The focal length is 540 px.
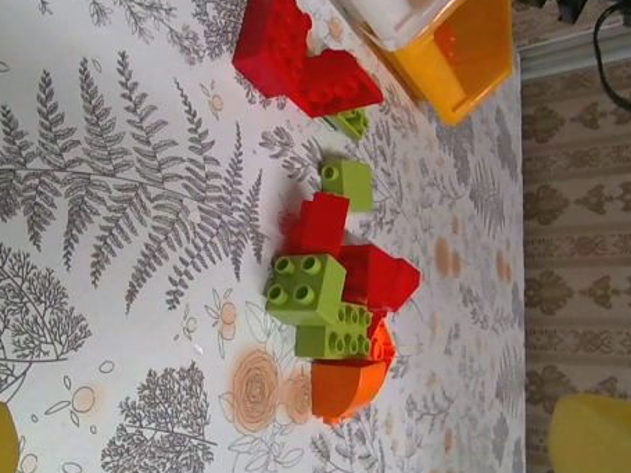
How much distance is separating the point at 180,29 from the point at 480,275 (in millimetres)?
476

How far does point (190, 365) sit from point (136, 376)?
0.03 metres

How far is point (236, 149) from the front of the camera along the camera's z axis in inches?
10.39

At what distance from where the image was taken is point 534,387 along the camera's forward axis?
811 mm

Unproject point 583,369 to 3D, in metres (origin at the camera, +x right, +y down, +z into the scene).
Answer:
(0.373, 0.186, 0.788)

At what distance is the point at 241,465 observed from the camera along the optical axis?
0.25m

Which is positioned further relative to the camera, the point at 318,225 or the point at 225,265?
the point at 318,225

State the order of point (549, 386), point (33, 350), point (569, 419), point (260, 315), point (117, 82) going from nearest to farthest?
1. point (569, 419)
2. point (33, 350)
3. point (117, 82)
4. point (260, 315)
5. point (549, 386)

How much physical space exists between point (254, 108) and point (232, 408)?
149 millimetres

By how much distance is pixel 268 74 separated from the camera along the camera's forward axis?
269 mm

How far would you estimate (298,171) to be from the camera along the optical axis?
0.31 metres

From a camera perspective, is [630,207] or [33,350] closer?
[33,350]

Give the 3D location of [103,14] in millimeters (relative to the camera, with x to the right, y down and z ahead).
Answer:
(-82, -86, 200)

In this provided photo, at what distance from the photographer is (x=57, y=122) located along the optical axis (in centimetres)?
18.0

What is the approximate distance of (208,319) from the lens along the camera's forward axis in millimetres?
240

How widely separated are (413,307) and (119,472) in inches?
11.59

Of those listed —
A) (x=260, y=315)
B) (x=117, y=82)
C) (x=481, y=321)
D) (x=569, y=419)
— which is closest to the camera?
(x=569, y=419)

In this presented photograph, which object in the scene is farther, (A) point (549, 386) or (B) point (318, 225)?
(A) point (549, 386)

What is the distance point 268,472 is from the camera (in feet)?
0.88

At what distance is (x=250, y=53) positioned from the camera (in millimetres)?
260

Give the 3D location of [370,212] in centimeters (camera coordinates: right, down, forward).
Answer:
(3.9, -1.7, 38.9)

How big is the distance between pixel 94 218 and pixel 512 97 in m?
0.78

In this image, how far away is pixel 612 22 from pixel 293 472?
0.88 m
